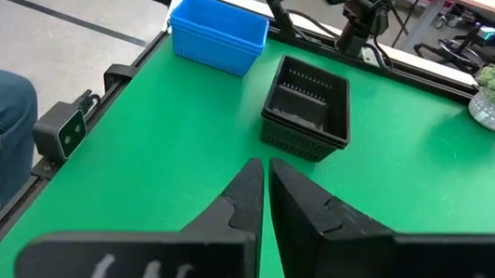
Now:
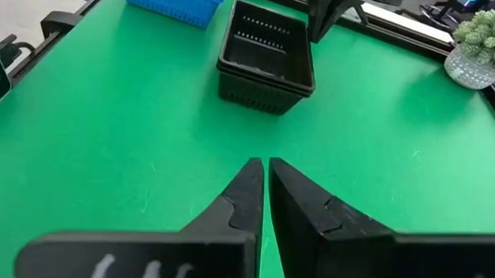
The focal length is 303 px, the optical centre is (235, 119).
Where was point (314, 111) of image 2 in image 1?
[346, 154]
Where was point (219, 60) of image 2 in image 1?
[264, 109]
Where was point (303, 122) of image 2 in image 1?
[336, 165]
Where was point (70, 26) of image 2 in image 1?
[128, 78]
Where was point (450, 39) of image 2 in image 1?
[473, 81]
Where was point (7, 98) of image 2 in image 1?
[83, 144]
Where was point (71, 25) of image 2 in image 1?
[130, 77]
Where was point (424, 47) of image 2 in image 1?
[448, 91]
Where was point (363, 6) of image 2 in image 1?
[388, 51]
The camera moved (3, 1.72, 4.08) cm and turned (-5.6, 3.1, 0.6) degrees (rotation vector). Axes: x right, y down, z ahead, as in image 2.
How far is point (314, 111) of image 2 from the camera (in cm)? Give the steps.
Match in image 1: (346, 154)
Lens distortion: small
Corrected for the turn = (346, 154) rotated by (5.6, -3.1, -0.6) degrees = (327, 123)
Disparity in x = 327 - 314 = 13 px
Pixels from centre = 327 - 235 = 92 px
Depth = (focal length * move right - pixels from centre * move ahead) / disparity = (303 * 3 - 92 * 4.08) / 13 = (909 - 375.36) / 13 = 533.64 / 13 = 41.0 cm
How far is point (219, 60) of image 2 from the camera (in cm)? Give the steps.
Match in image 1: (264, 109)
Lens distortion: small
Corrected for the turn = (264, 109) rotated by (5.6, -3.1, -0.6) degrees = (247, 79)
Disparity in x = 247 - 219 = 28 px
Pixels from centre = 247 - 235 = 12 px
Depth = (focal length * move right - pixels from centre * move ahead) / disparity = (303 * 3 - 12 * 4.08) / 28 = (909 - 48.96) / 28 = 860.04 / 28 = 30.7 cm
